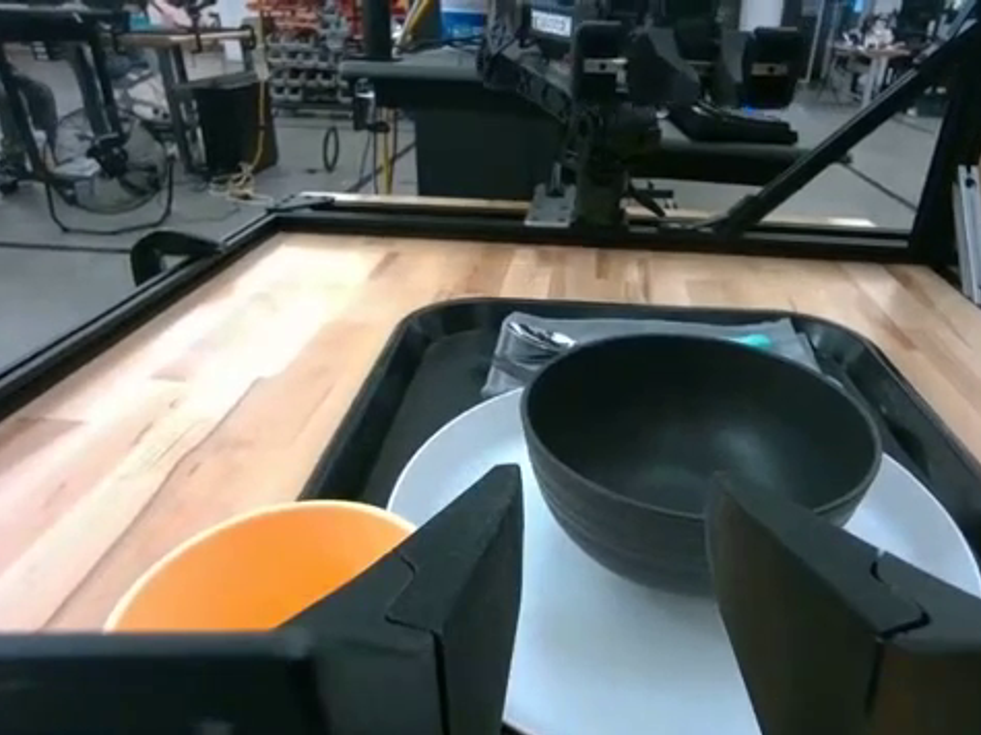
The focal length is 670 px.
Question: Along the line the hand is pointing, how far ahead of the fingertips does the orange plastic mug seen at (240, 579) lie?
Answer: Approximately 7.4 centimeters.

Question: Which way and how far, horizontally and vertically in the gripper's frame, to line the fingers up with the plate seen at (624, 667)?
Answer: Right by 1.8 centimeters and down by 14.7 centimeters.

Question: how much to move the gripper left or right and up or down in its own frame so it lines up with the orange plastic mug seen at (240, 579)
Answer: Left by 10.7 centimeters and down by 7.3 centimeters.

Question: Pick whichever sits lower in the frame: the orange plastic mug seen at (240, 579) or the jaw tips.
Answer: The orange plastic mug seen at (240, 579).

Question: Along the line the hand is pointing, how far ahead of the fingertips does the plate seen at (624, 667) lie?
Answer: Approximately 11.7 centimeters.

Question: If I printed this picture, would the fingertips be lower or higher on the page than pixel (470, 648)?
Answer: Higher.

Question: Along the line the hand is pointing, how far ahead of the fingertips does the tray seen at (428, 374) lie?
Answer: Approximately 34.0 centimeters.

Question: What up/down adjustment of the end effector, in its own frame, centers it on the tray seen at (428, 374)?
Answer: Down by 10.1 centimeters.

